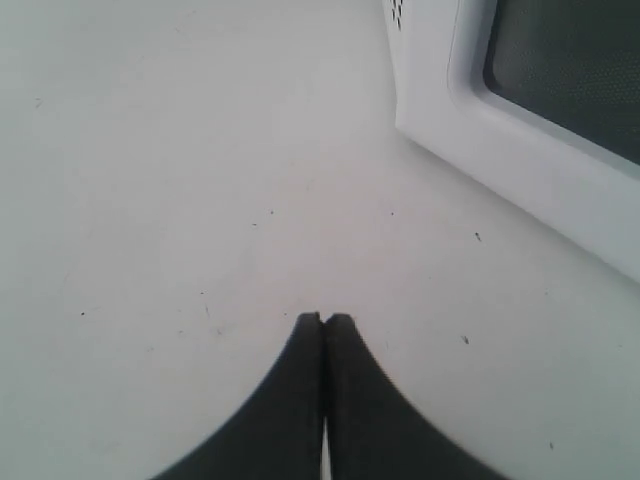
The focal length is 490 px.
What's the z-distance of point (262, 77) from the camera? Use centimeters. 42.7 centimetres
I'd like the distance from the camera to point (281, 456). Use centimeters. 6.3 centimetres
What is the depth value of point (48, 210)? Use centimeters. 30.2 centimetres
